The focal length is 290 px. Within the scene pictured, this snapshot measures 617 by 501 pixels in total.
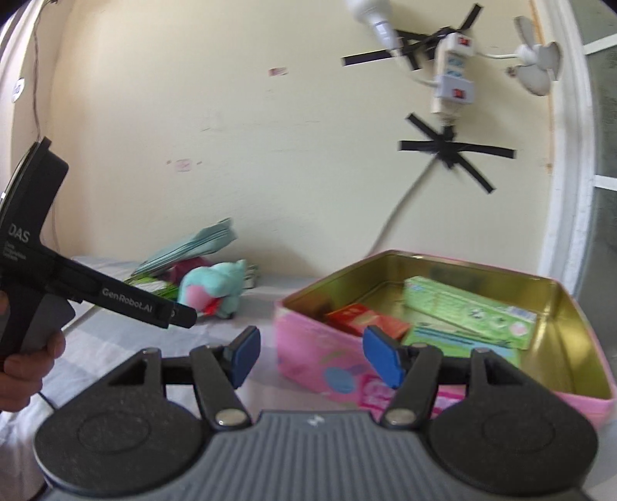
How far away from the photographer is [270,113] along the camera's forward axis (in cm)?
44.9

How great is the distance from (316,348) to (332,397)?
4.7 cm

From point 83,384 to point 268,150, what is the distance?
447mm

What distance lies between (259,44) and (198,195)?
31.7cm

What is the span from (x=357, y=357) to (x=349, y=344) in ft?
0.038

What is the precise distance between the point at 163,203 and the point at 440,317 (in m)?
0.549

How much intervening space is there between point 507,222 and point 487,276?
155 mm

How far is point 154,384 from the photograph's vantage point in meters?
0.065

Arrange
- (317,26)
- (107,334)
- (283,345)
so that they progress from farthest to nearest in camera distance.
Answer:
(317,26) → (107,334) → (283,345)

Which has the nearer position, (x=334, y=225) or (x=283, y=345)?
(x=283, y=345)

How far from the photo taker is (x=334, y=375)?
0.211 m

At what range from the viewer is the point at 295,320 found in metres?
0.223

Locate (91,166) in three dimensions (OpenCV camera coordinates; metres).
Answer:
(-0.555, -0.247, 0.516)

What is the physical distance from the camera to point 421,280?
0.396m

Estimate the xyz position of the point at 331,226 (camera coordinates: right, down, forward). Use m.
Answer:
(0.028, -0.070, 0.500)

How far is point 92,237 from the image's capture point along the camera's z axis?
574mm

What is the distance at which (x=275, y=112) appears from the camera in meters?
0.447

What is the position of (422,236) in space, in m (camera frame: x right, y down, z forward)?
(0.189, -0.053, 0.485)

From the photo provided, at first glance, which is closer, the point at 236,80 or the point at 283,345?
the point at 283,345

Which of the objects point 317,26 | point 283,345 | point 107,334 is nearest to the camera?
point 283,345

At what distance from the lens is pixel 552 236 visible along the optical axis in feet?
1.371

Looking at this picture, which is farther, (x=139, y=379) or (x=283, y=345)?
(x=283, y=345)

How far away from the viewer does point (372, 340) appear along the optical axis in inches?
4.67
